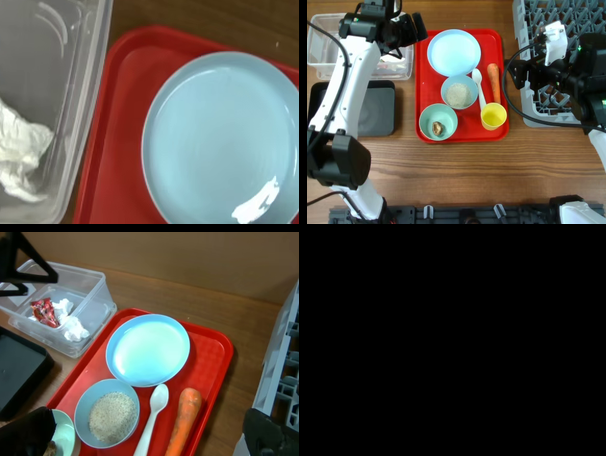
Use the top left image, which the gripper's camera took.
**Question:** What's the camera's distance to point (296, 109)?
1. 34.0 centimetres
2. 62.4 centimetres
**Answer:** 1

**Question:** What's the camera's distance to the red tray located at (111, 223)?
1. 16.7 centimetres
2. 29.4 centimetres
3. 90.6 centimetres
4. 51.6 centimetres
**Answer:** 2

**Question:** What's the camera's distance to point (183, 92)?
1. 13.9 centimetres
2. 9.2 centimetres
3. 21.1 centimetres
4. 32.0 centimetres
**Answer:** 4

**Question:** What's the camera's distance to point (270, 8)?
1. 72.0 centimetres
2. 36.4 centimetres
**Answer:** 2

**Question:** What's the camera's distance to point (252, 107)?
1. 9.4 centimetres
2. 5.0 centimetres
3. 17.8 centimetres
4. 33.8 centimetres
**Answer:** 4

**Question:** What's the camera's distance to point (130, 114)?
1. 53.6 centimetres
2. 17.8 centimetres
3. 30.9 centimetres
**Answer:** 3

